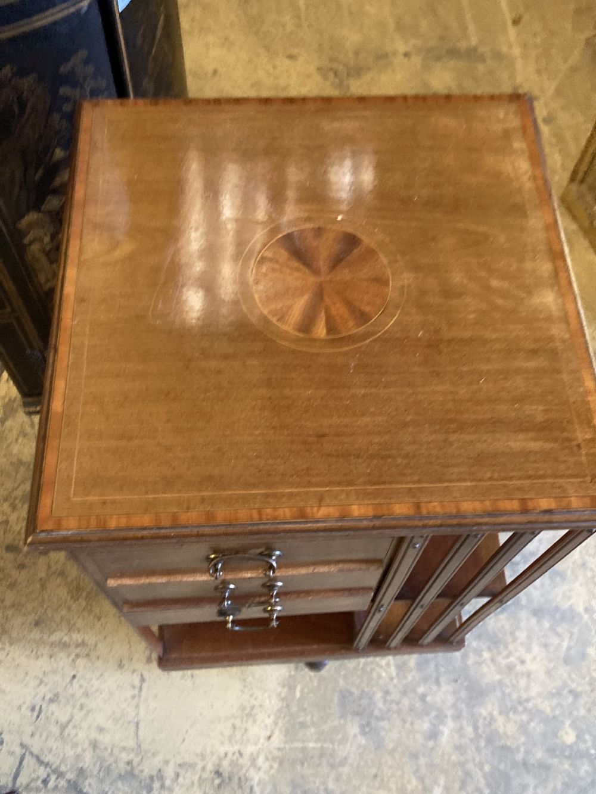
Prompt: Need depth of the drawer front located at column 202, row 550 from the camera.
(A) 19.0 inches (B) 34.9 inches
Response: (B) 34.9 inches

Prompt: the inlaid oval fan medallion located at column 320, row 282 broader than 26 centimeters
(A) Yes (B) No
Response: (B) No

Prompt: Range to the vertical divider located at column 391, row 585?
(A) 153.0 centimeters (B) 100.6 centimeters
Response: (B) 100.6 centimeters

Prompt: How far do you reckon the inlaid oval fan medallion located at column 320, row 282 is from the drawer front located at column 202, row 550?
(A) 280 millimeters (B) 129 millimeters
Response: (A) 280 millimeters

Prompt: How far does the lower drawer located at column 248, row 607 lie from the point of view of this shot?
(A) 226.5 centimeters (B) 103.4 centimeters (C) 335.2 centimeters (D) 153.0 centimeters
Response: (B) 103.4 centimeters

